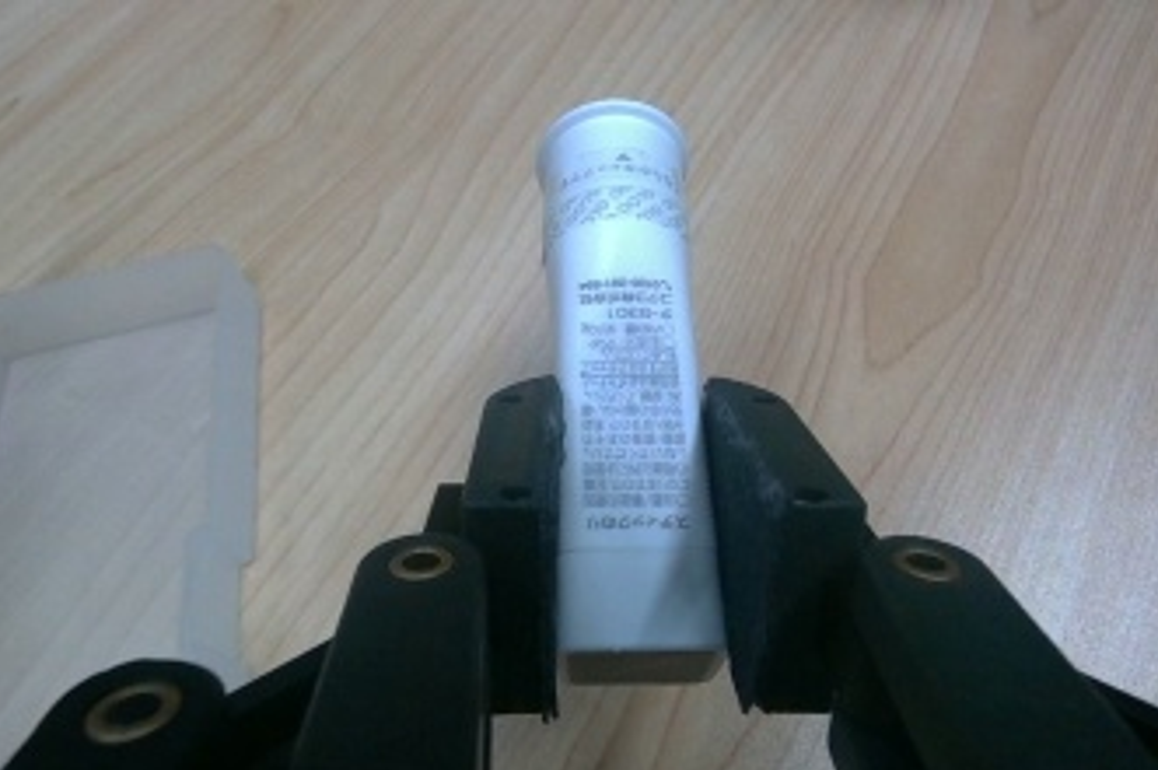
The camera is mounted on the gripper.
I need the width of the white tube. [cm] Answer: 1.9 cm
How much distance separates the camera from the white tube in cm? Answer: 10.7 cm
